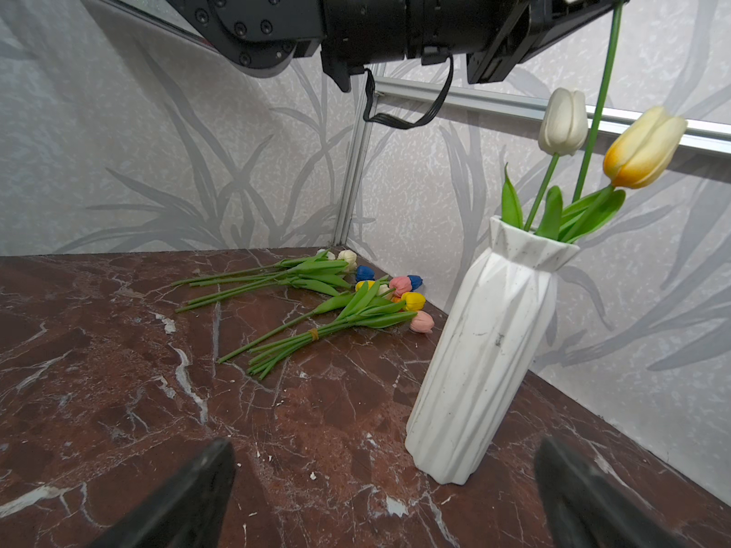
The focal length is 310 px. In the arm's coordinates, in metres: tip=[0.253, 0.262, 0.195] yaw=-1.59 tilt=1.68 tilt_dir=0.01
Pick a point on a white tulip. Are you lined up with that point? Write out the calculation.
White tulip: pixel (567, 118)
Spot straight below the gripper: below the picture
Offset right in the picture ≈ 0.104 m
Offset up in the picture ≈ 0.166 m
Picture right, in the arm's axes = (cos(yaw), sin(yaw)) = (cos(-1.59), sin(-1.59)) = (-0.019, -1.000)
Picture up, in the arm's axes = (-sin(yaw), cos(yaw)) = (1.000, -0.019)
Move = offset right * picture right + offset up * picture up = 0.104 * (-0.019, -1.000) + 0.166 * (1.000, -0.019) = (0.164, -0.107) m
Target = tip + move = (0.253, 0.262) + (0.164, -0.107) = (0.417, 0.155) m
Distance to move = sqrt(0.164^2 + (-0.107)^2) = 0.196 m
Lined up (within 0.02 m)? 0.196 >= 0.02, so no
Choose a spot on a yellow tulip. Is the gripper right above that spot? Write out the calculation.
Yellow tulip: pixel (640, 153)
Spot straight below the gripper: below the picture
Offset right in the picture ≈ 0.148 m
Offset up in the picture ≈ 0.145 m
Picture right, in the arm's axes = (cos(yaw), sin(yaw)) = (cos(-1.59), sin(-1.59)) = (-0.019, -1.000)
Picture up, in the arm's axes = (-sin(yaw), cos(yaw)) = (1.000, -0.019)
Move = offset right * picture right + offset up * picture up = 0.148 * (-0.019, -1.000) + 0.145 * (1.000, -0.019) = (0.142, -0.151) m
Target = tip + move = (0.253, 0.262) + (0.142, -0.151) = (0.395, 0.111) m
Distance to move = sqrt(0.142^2 + (-0.151)^2) = 0.207 m
Lined up (within 0.02 m)? 0.207 >= 0.02, so no
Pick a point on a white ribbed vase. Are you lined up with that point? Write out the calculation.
White ribbed vase: pixel (506, 297)
Spot straight below the gripper: below the picture
Offset right in the picture ≈ 0.103 m
Offset up in the picture ≈ 0.149 m
Picture right, in the arm's axes = (cos(yaw), sin(yaw)) = (cos(-1.59), sin(-1.59)) = (-0.019, -1.000)
Picture up, in the arm's axes = (-sin(yaw), cos(yaw)) = (1.000, -0.019)
Move = offset right * picture right + offset up * picture up = 0.103 * (-0.019, -1.000) + 0.149 * (1.000, -0.019) = (0.147, -0.106) m
Target = tip + move = (0.253, 0.262) + (0.147, -0.106) = (0.400, 0.156) m
Distance to move = sqrt(0.147^2 + (-0.106)^2) = 0.181 m
Lined up (within 0.02 m)? 0.181 >= 0.02, so no
